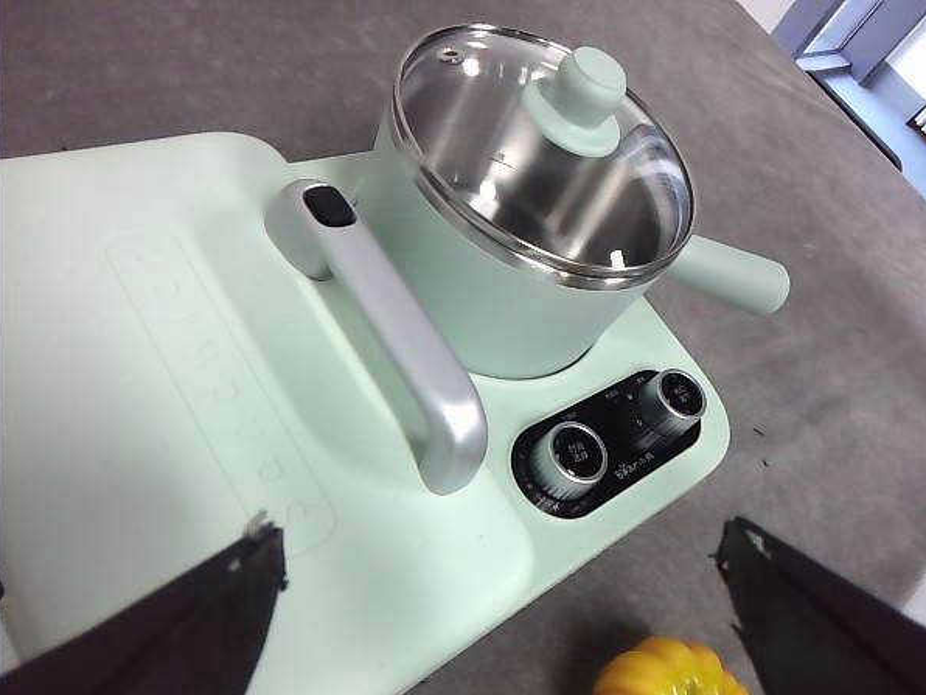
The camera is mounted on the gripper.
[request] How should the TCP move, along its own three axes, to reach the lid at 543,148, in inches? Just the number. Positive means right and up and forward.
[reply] (0.6, 2.2, 8.9)
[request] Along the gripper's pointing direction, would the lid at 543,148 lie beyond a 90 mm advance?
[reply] yes
